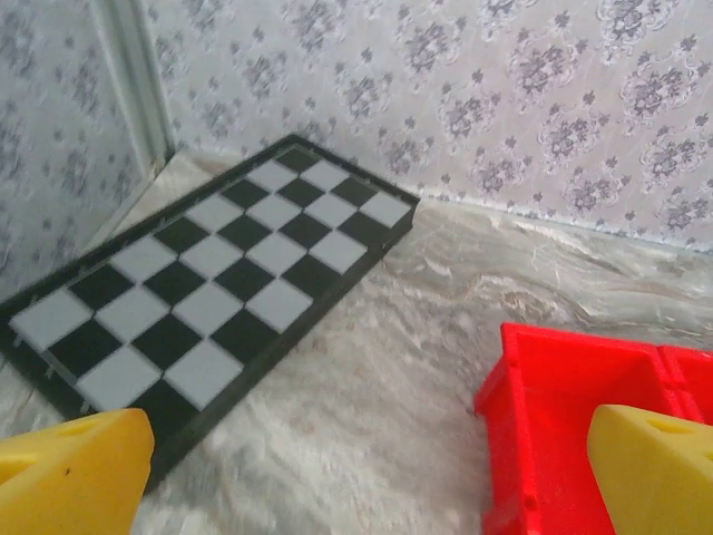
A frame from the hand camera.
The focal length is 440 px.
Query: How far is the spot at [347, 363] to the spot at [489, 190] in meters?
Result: 0.298
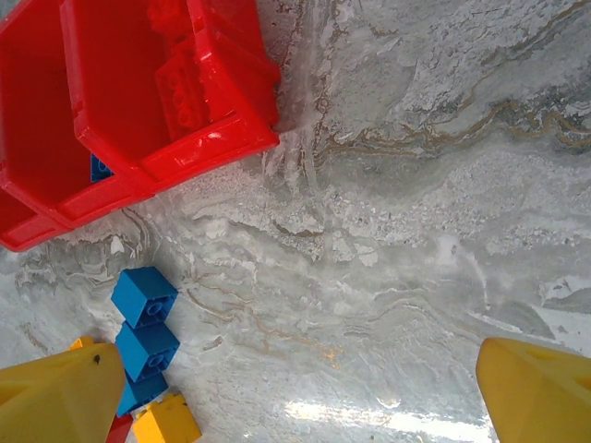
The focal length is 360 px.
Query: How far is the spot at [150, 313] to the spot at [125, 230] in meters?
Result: 0.097
